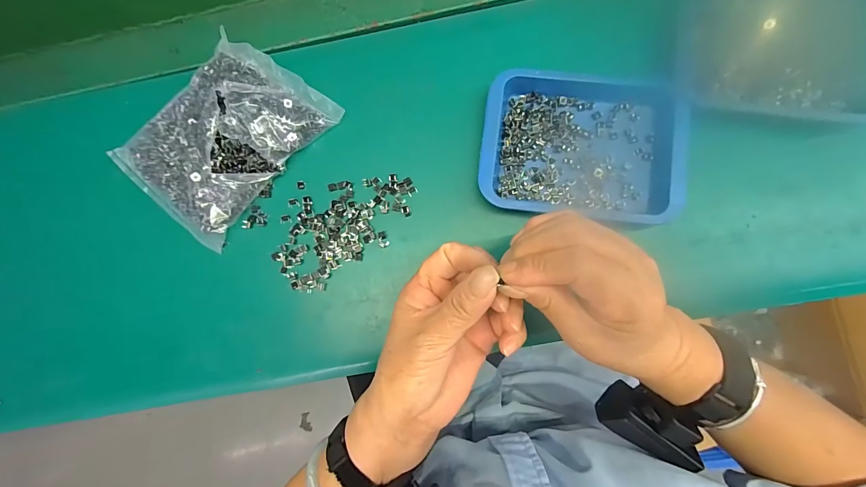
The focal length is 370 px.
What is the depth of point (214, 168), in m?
0.303
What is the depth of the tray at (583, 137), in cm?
30.5
